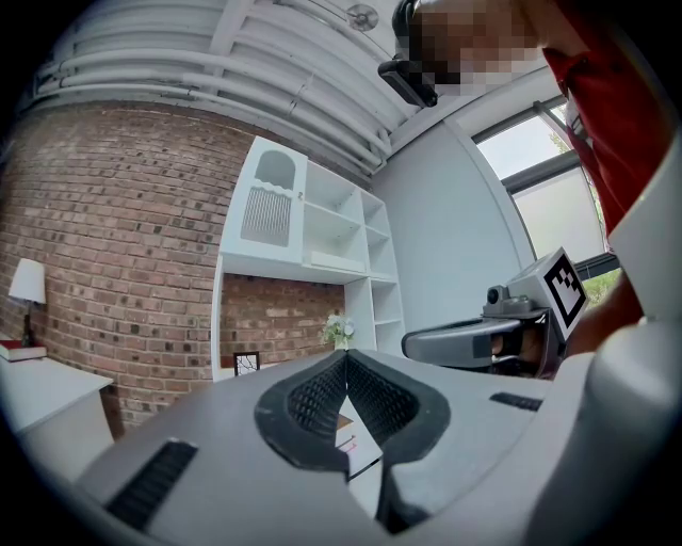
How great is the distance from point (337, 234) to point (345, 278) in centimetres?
32.3

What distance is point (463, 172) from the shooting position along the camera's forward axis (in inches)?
39.79

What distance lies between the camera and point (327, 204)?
115.1 centimetres

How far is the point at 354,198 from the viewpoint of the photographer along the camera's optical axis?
1057mm

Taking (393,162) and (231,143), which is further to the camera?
(393,162)

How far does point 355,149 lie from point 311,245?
1103 millimetres

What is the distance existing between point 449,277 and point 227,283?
1.405m

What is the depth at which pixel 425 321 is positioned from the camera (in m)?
1.170

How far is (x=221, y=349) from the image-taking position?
59.7 centimetres

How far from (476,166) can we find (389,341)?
1510 mm

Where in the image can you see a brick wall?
(116, 224)

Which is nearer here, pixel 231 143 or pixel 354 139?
pixel 231 143

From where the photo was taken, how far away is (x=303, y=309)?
3.009ft

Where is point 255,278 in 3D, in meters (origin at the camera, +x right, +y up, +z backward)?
(-0.466, -0.033, -0.781)

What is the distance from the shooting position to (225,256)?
0.475 m

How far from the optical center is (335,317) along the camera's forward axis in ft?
2.521

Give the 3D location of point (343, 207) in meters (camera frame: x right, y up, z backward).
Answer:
(-0.004, 0.476, -1.125)

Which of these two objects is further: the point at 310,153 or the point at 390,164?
the point at 390,164
